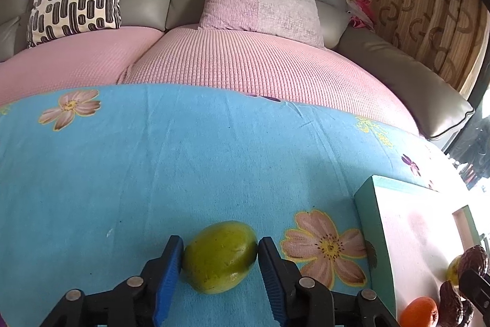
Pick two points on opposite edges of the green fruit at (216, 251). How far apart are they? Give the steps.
Physical span ≈ 3.5 cm
Edges: (198, 233), (243, 278)
Span in the image = √((243 - 198)² + (278 - 233)²) = 64 px
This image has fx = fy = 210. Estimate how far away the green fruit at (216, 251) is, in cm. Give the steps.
Depth = focal length × physical span / span in the image = 210 × 3.5 / 64 = 11.5 cm
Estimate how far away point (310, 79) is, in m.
0.338
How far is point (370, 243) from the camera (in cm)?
13.9
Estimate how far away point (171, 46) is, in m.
0.377
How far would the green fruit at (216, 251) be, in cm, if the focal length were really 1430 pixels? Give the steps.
Depth = focal length × physical span / span in the image = 1430 × 3.5 / 64 = 78.2 cm
